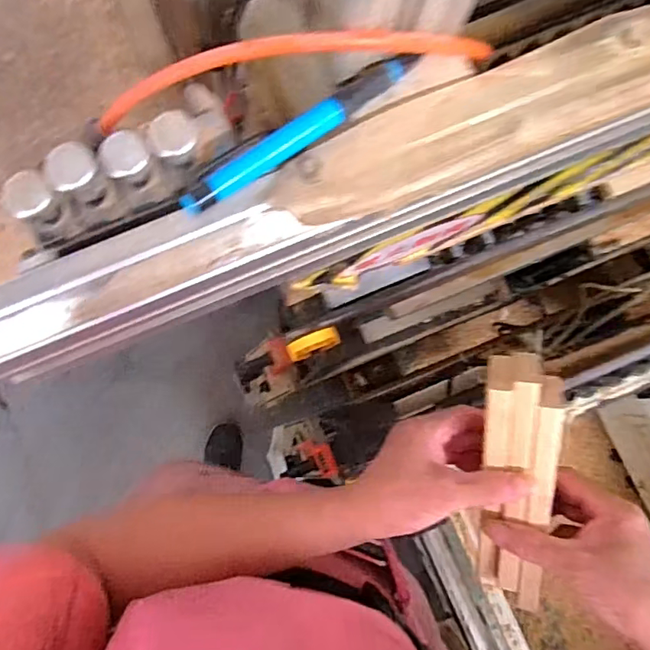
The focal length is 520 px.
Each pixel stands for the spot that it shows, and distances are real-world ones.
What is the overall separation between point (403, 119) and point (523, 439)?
225 millimetres

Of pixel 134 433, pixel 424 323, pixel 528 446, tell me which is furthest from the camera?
pixel 134 433

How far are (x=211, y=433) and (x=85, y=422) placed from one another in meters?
0.35

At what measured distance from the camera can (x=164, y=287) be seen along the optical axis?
23.0 centimetres

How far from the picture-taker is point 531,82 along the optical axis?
0.25 metres

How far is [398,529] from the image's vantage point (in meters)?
0.36

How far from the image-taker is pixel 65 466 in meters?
1.33

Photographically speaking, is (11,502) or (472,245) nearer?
(472,245)

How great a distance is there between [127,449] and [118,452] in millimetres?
28

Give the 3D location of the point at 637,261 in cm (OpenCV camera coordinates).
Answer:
(75.9, -15.8, 139.3)

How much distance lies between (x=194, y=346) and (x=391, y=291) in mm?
962

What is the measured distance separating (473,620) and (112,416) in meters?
0.98

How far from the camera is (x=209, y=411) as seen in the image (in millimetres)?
1359

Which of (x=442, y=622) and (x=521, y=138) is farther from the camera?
(x=442, y=622)

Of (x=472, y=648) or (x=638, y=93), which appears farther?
(x=472, y=648)

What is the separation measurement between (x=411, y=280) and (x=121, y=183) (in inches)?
12.55

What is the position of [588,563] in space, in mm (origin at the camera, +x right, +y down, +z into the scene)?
(165, 152, 355)

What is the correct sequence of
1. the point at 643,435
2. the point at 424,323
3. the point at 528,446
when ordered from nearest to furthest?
1. the point at 528,446
2. the point at 424,323
3. the point at 643,435

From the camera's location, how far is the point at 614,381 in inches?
23.83

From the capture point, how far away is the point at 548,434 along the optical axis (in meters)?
0.35

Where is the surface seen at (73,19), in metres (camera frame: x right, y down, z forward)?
(-0.432, -0.523, 0.837)

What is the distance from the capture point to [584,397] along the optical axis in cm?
60.0

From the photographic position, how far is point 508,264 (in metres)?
0.66
